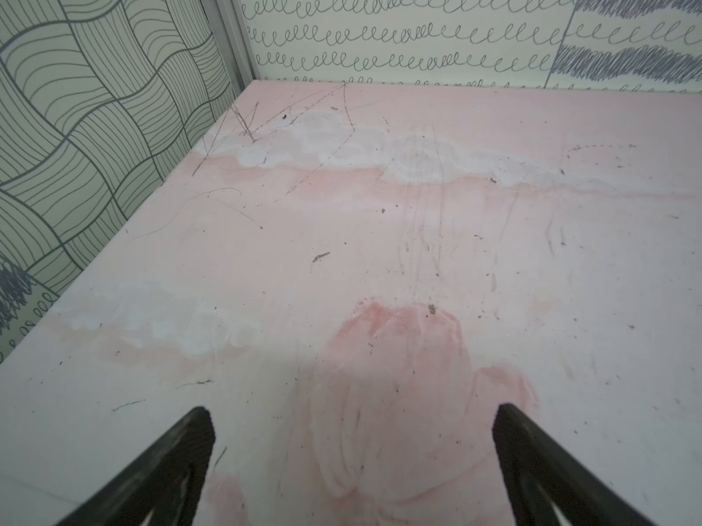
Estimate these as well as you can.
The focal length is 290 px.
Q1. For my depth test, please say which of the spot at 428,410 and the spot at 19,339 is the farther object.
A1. The spot at 19,339.

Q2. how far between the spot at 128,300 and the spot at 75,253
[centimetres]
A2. 9.6 centimeters.

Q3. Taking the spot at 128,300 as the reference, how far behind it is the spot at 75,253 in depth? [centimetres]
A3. 4.6 centimeters.

